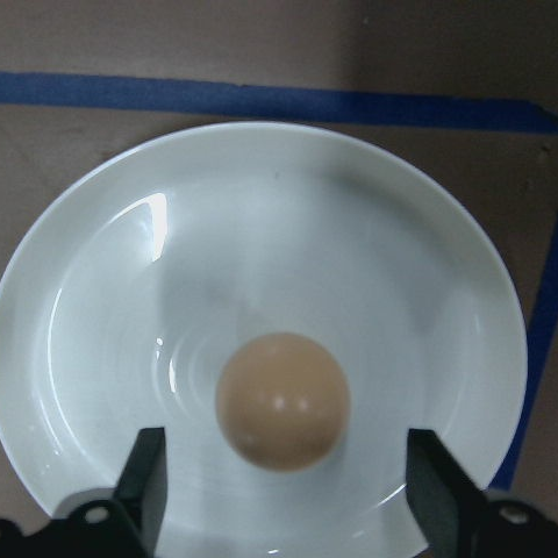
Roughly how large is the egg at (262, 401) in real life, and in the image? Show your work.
Actual size ~ 5.1 cm
Edge pixels: (215, 401), (350, 401)
Apparent size = 350 - 215 = 135 px
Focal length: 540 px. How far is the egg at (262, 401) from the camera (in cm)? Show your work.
Depth = focal length * actual size / apparent size = 540 * 5.1 / 135 = 20.4 cm
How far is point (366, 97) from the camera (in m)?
0.17
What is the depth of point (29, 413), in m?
0.20
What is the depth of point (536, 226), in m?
0.18
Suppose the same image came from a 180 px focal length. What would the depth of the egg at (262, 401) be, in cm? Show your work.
Depth = focal length * actual size / apparent size = 180 * 5.1 / 135 = 6.8 cm
